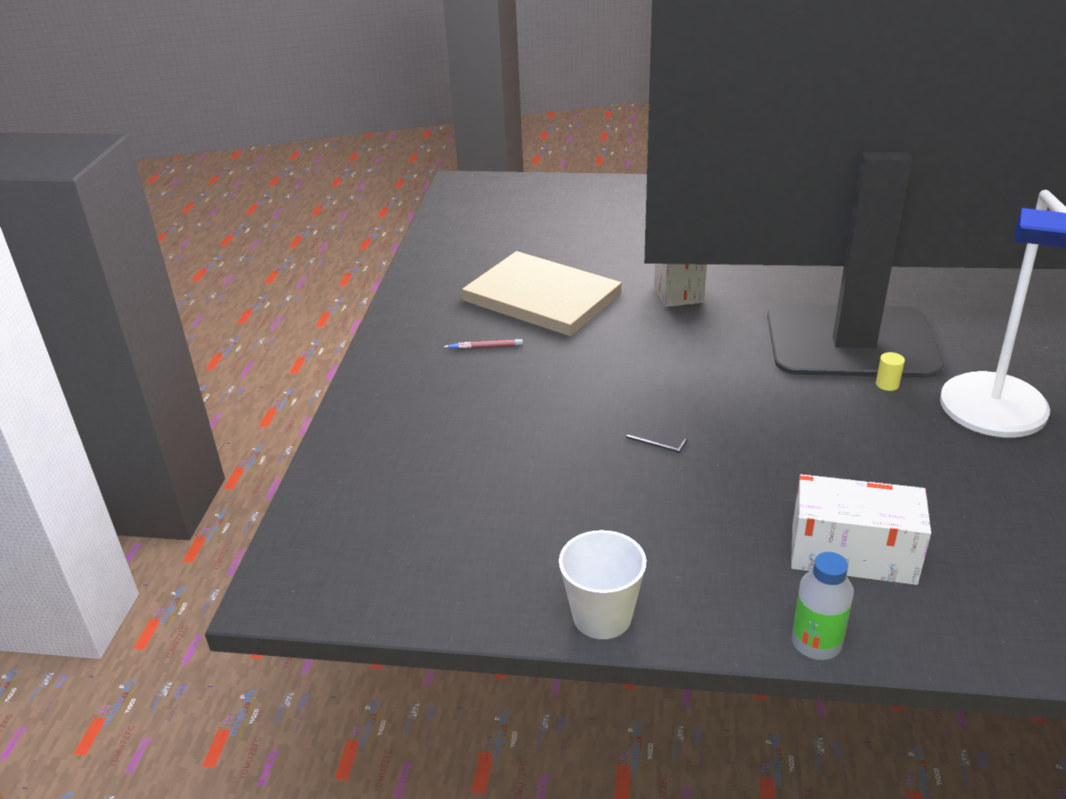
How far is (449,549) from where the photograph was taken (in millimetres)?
1118

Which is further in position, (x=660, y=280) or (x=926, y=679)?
(x=660, y=280)

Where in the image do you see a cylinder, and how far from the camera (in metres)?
(890, 371), 1.309 metres

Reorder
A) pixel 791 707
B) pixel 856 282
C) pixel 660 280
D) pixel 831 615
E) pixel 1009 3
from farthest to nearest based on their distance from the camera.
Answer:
pixel 791 707 > pixel 660 280 > pixel 856 282 > pixel 1009 3 > pixel 831 615

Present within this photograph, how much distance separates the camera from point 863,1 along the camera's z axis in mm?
1155

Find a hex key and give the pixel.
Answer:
[658, 445]

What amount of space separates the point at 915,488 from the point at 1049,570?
16.3 cm

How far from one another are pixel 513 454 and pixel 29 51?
322.9 centimetres

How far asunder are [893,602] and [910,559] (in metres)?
0.047

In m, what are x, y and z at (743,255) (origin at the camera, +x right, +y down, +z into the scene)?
(0.279, -0.192, 1.356)

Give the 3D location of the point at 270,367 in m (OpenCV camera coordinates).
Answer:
(-0.697, -0.084, 2.713)

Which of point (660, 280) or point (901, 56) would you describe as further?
point (660, 280)

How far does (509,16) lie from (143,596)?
178.5cm

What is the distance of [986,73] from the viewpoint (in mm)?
1188

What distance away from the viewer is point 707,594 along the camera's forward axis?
3.449 ft

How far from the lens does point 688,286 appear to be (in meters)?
1.501

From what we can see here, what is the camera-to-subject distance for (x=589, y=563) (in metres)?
1.031

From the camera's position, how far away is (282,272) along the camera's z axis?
3.144 meters

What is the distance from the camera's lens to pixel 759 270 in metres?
1.596
